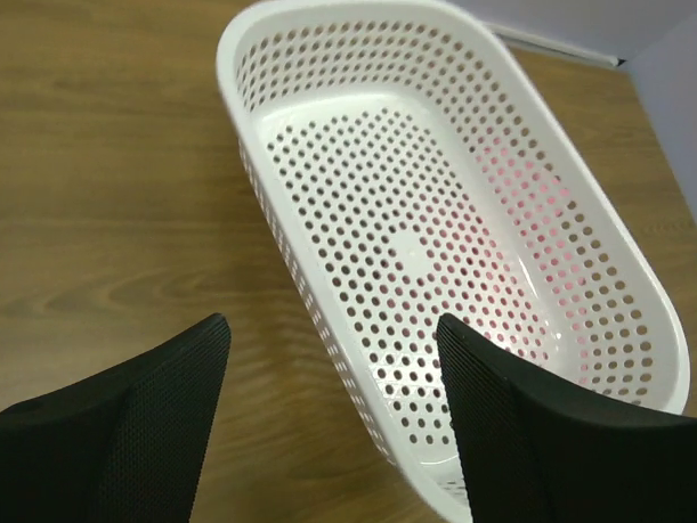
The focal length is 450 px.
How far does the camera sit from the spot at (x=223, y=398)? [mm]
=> Looks like 307 mm.
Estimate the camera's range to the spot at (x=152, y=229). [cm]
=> It's roughly 32.5 cm from the lens.
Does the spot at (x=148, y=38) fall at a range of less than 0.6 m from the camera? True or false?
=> true
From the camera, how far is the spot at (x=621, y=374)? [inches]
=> 13.5 in from the camera.
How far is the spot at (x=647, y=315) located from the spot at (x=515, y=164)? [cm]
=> I get 16.0 cm.
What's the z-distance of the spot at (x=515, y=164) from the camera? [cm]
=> Estimated at 39.2 cm.
